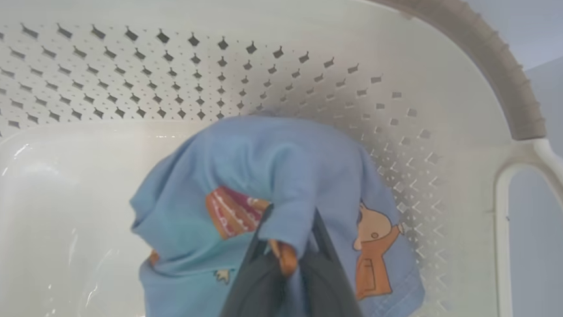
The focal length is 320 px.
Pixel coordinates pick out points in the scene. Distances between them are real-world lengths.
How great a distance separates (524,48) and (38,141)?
28.3 centimetres

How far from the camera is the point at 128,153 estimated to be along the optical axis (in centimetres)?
18.9

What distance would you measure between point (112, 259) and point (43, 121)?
8.6 centimetres

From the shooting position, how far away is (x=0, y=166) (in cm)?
17.6

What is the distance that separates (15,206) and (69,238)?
0.034 m

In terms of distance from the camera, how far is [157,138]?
189 millimetres

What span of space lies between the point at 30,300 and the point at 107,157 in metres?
0.092

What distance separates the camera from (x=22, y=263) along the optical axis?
0.605 feet

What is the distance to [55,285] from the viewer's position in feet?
0.617

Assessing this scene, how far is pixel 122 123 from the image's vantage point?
0.181 m

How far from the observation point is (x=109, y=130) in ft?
0.599

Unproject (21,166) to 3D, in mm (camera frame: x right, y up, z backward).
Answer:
(-143, -4, -181)

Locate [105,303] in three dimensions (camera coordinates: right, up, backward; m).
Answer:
(-0.103, -0.085, -0.193)

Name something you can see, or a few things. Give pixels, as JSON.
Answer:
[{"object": "clothes", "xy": [275, 186]}]

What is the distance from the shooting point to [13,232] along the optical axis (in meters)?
0.183
